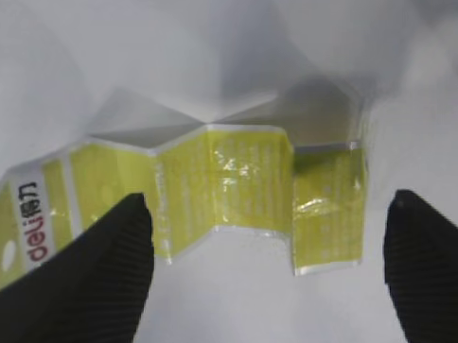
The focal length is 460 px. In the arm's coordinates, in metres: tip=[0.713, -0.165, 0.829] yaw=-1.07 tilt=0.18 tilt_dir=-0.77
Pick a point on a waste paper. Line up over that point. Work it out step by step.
Waste paper: pixel (213, 179)
Where the gripper would land: (251, 157)
Error right in the image ≈ -0.012 m
Error up in the image ≈ -0.009 m
Image right, in the arm's axes = (cos(yaw), sin(yaw)) = (cos(-1.07), sin(-1.07)) = (0.480, -0.877)
Image up, in the arm's axes = (-sin(yaw), cos(yaw)) = (0.877, 0.480)
Move = error right × image right + error up × image up = -0.012 × (0.480, -0.877) + (-0.009) × (0.877, 0.480) = (-0.014, 0.006) m
Target = tip + move = (0.713, -0.165) + (-0.014, 0.006) = (0.699, -0.159) m
Length of the move = √((-0.014)² + 0.006²) = 0.015 m
Lined up before the move (within 0.02 m)? 0.015 < 0.02, so yes
